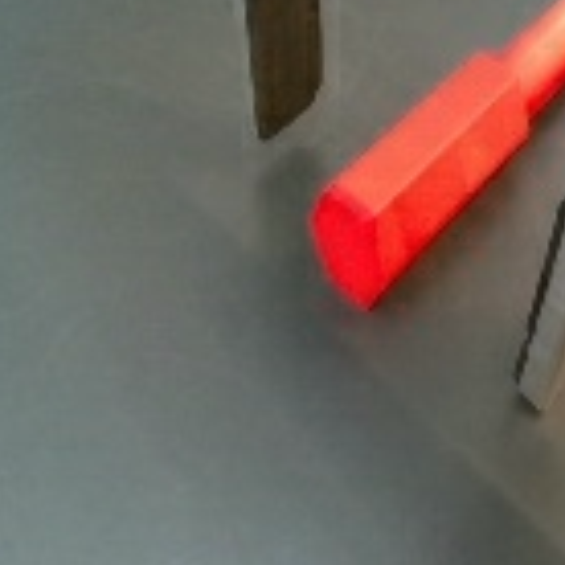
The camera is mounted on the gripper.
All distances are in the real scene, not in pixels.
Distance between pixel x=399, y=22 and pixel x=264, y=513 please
about 0.136 metres
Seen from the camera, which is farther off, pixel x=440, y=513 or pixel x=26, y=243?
pixel x=26, y=243
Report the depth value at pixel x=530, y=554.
about 0.108 metres
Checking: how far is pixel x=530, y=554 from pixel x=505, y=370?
about 0.032 metres
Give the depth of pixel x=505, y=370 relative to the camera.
about 0.130 metres
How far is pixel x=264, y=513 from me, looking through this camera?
about 0.119 metres
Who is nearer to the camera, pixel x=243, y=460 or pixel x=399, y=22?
pixel x=243, y=460
